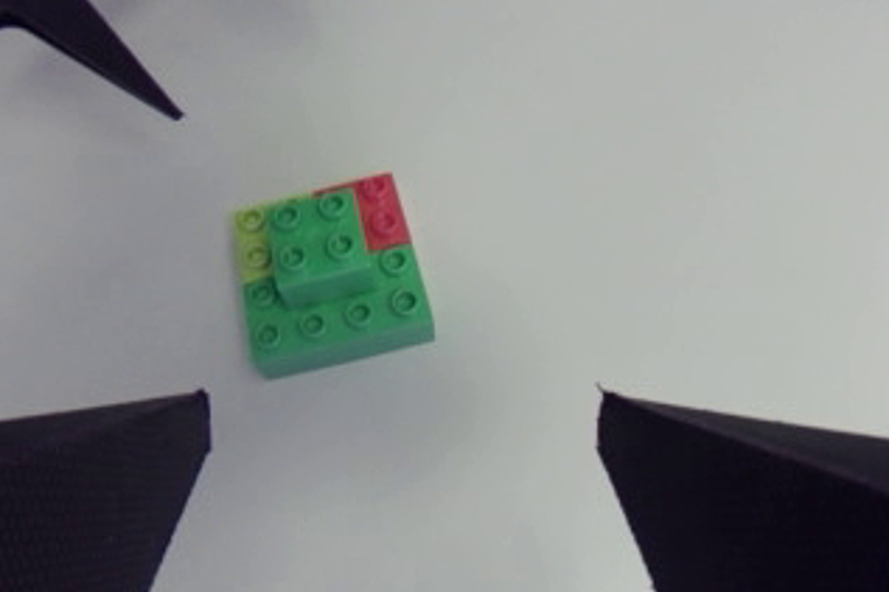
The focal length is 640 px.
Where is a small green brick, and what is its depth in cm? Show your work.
Location: (321, 265)
Endpoints: (304, 199), (330, 299)
Size in pixels = √((330 − 304)² + (299 − 199)²) = 103 px
True size ≈ 3.5 cm
Distance from the camera = focal length × true size ÷ size in pixels = 640 × 3.5 ÷ 103 = 21.7 cm
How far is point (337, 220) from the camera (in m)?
0.211
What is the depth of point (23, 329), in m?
0.240
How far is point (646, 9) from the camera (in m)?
0.307
